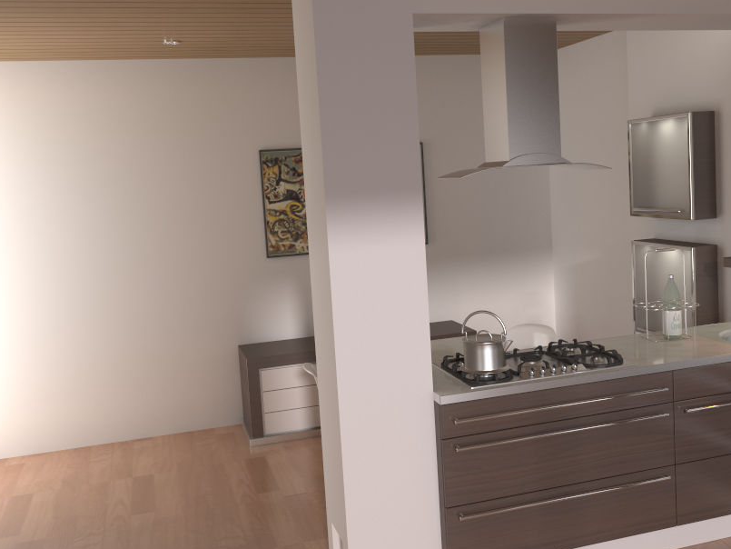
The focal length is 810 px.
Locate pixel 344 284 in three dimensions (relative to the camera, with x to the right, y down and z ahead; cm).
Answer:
(-8, 4, 318)

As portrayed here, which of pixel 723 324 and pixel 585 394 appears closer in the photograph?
pixel 585 394

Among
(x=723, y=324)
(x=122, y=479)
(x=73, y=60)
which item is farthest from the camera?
(x=73, y=60)

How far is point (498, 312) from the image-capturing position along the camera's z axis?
6.59 meters

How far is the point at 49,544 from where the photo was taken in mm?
4289

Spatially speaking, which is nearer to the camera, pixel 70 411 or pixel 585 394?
pixel 585 394

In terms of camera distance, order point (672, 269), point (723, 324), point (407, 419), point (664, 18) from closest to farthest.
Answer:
point (407, 419)
point (664, 18)
point (723, 324)
point (672, 269)

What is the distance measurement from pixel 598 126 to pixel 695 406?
2.79 meters

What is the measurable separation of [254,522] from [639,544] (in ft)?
6.46

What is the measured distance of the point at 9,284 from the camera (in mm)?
5600

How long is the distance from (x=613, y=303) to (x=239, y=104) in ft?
10.2

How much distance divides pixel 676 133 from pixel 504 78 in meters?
1.63

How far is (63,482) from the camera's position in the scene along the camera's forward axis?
5.17 m

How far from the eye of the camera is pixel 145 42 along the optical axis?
16.4ft

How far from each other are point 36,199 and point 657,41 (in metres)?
4.21

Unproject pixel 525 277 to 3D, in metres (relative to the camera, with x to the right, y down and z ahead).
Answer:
(1.32, 0.03, 6.63)

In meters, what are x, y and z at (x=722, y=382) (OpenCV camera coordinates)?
(1.62, 0.49, 3.61)

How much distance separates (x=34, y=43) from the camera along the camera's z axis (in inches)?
190

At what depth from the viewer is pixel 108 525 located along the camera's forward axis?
4463 millimetres

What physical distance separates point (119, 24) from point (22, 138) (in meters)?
1.56

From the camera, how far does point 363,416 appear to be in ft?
10.7

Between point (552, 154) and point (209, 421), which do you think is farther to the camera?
point (209, 421)

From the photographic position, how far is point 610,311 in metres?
5.90
